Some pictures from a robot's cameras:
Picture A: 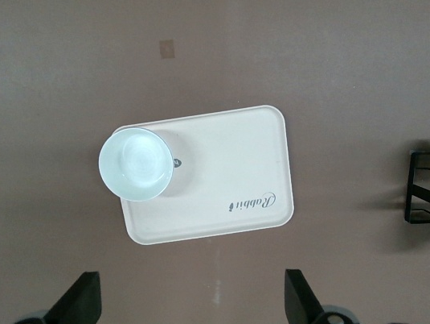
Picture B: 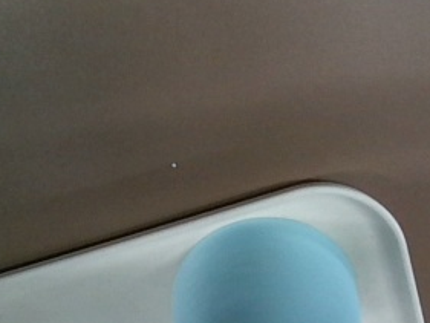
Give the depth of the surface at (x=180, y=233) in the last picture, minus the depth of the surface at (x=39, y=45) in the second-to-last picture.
-0.288 m
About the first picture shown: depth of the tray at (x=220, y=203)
0.569 m
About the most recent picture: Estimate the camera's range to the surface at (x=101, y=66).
0.214 m
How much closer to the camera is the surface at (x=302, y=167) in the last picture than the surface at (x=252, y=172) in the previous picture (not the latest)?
0.336 m
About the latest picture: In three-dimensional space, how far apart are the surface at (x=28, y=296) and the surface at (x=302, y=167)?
0.119 m
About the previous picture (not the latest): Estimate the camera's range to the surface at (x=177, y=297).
0.605 m
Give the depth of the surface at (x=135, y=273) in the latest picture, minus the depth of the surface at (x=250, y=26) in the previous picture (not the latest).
-0.279 m
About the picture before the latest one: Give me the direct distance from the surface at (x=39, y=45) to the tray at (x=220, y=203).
0.414 m
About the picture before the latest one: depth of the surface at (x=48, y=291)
0.601 m
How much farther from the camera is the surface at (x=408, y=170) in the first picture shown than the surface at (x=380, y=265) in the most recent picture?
0.331 m
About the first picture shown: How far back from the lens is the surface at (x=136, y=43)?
0.519 m
